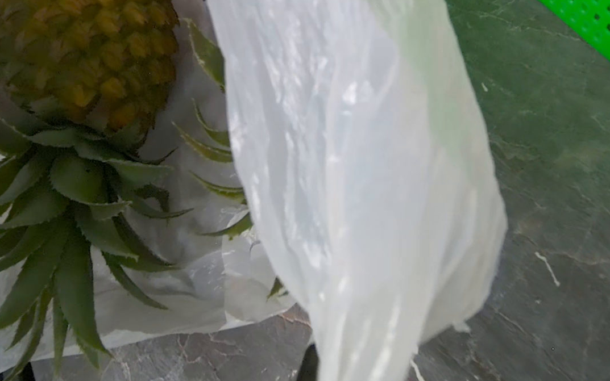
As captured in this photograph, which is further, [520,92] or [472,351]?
[520,92]

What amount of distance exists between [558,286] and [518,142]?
0.066 meters

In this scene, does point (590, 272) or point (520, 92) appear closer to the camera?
point (590, 272)

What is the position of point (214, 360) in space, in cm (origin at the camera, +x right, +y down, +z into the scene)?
(-4.5, 7.9, 20.9)

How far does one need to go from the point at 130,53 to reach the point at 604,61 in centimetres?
24.3

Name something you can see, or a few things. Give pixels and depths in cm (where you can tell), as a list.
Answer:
- bag (324, 99)
- pineapple (77, 16): 16.2 cm

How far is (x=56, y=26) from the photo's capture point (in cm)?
15.9

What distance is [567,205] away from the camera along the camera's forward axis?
177 mm

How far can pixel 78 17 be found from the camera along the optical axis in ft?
0.535

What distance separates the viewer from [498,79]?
0.202m

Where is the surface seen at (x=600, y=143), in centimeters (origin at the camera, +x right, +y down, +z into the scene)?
(14.7, -2.2, 17.9)

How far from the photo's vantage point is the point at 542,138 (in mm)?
188

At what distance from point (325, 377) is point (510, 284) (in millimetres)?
142

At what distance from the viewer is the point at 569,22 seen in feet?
0.611

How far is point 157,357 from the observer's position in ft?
0.719

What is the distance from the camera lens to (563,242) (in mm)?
175

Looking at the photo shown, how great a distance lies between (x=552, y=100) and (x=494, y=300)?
102mm
